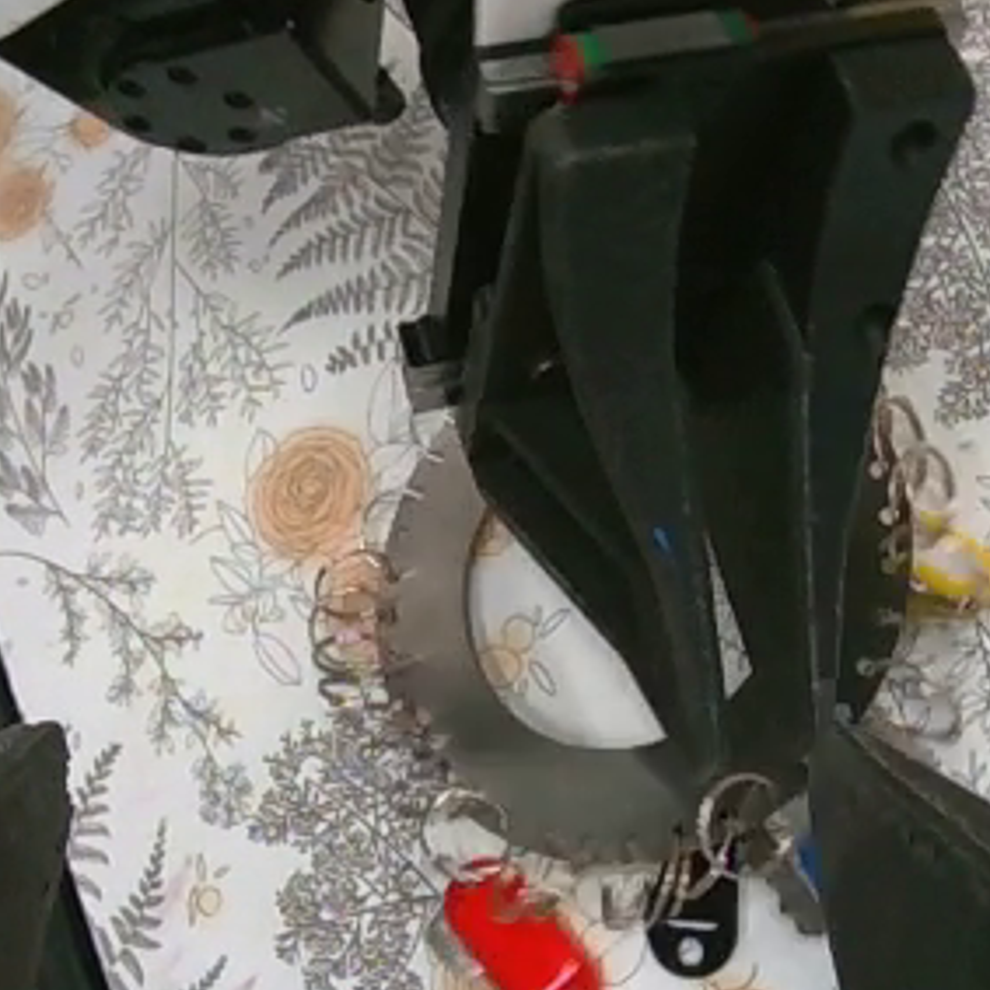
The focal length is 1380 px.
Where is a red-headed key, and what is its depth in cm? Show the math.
Location: (501, 925)
Opposite edges: (491, 980), (559, 920)
Apparent span = √((559 - 491)² + (980 - 920)²) = 91 px
Physical span ≈ 2.2 cm
Depth = focal length × physical span / apparent span = 1380 × 2.2 / 91 = 33.4 cm
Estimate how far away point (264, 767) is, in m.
0.375
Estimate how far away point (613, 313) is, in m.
0.211
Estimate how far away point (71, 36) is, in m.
0.285
